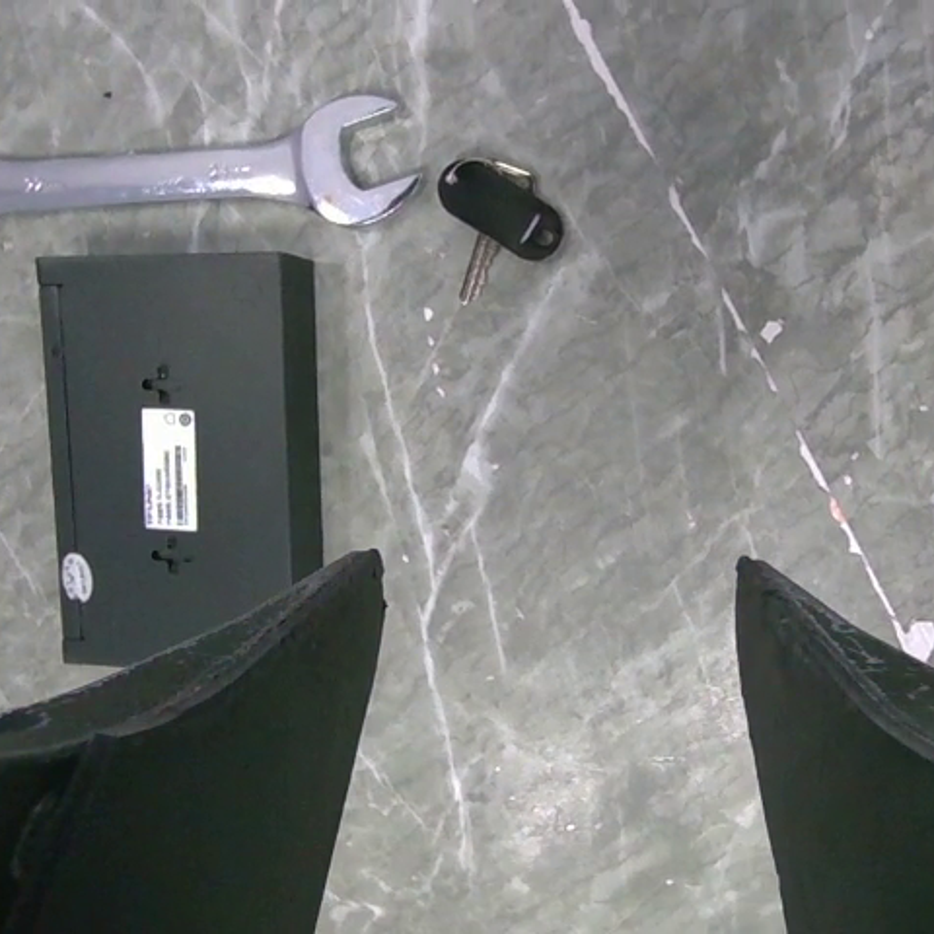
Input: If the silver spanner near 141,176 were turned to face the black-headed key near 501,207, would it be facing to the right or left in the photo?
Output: right
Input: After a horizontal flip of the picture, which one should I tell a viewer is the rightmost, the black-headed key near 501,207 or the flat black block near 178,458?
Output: the flat black block
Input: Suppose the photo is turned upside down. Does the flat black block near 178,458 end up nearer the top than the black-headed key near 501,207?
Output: yes
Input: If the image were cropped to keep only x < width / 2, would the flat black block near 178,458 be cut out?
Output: no
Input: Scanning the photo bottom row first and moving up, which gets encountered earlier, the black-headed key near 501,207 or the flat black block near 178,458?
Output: the flat black block
